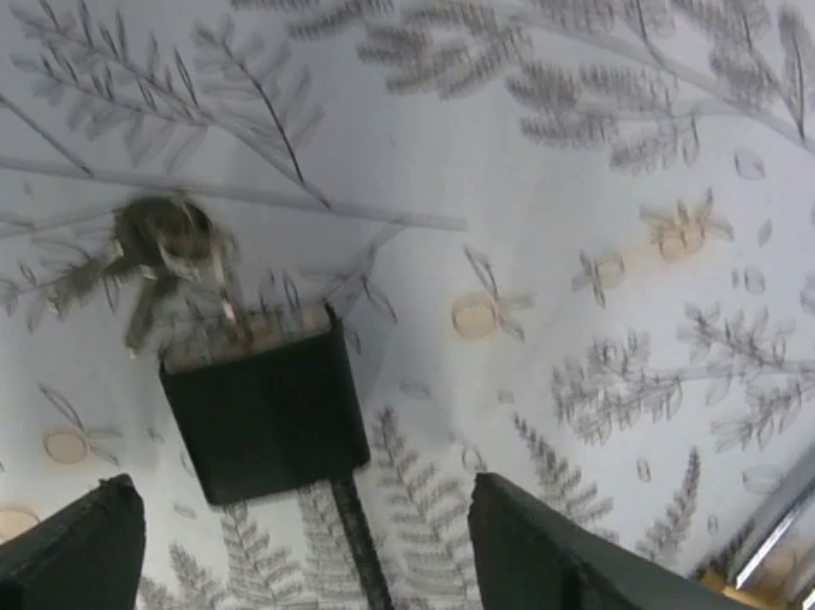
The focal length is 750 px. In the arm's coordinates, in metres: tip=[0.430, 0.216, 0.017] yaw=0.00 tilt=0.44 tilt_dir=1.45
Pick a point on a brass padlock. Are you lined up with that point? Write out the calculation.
Brass padlock: at (805, 579)
Where the gripper would land: (305, 486)
Gap right in the image ~ 0.126 m
Gap up in the image ~ -0.043 m
Image right, in the arm's axes = (cos(yaw), sin(yaw)) = (cos(0.00), sin(0.00)) = (1.000, 0.000)
Image up, in the arm's axes = (-sin(yaw), cos(yaw)) = (0.000, 1.000)
Move = gap right * image right + gap up * image up = 0.126 * (1.000, 0.000) + (-0.043) * (0.000, 1.000) = (0.126, -0.043) m
Target = tip + move = (0.430, 0.216) + (0.126, -0.043) = (0.556, 0.173) m
Length of the move = sqrt(0.126**2 + (-0.043)**2) = 0.133 m
Lined up (within 0.02 m)? 0.133 >= 0.02, so no
